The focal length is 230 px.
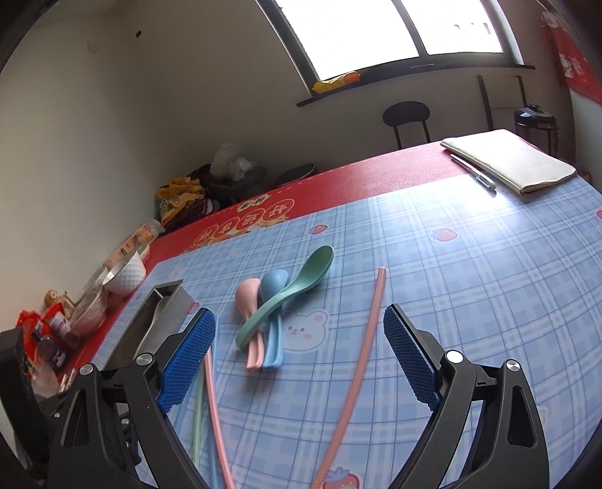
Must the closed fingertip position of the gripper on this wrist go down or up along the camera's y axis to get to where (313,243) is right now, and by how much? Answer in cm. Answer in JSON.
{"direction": "up", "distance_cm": 4.5}

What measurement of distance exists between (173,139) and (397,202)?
141.8 cm

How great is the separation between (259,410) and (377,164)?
0.472 m

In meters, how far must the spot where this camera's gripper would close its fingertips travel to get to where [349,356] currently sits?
0.072

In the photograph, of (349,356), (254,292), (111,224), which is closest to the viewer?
(349,356)

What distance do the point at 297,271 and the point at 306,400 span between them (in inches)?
6.30

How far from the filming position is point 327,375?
161 mm

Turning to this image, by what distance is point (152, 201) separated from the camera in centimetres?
101.4

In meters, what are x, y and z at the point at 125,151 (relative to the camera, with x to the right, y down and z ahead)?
(-0.878, -0.506, 0.867)

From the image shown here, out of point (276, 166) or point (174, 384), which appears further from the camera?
point (276, 166)

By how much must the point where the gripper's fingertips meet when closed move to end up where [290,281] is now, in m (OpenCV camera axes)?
(-0.009, 0.000, 0.145)

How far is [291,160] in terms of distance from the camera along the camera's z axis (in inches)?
48.32

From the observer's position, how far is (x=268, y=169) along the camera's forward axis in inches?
50.45

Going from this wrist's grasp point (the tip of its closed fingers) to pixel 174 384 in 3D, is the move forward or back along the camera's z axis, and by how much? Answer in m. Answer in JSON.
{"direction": "back", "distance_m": 0.062}

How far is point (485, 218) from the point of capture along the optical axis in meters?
0.200

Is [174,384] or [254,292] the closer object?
[174,384]

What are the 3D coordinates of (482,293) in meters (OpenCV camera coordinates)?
(0.154, 0.036, 0.145)

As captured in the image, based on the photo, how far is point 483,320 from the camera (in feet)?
0.422

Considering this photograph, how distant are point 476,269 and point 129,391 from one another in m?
0.247

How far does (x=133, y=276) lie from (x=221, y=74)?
1163mm

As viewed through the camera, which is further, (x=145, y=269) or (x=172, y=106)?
(x=172, y=106)

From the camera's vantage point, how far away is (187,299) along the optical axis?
0.317 m

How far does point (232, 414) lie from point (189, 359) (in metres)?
0.123

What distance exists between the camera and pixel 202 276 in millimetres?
384

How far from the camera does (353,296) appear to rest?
215 millimetres

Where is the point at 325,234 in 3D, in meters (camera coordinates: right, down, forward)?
(0.040, -0.022, 0.321)

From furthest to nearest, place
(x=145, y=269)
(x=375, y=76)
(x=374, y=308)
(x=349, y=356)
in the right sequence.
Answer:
(x=375, y=76)
(x=145, y=269)
(x=374, y=308)
(x=349, y=356)
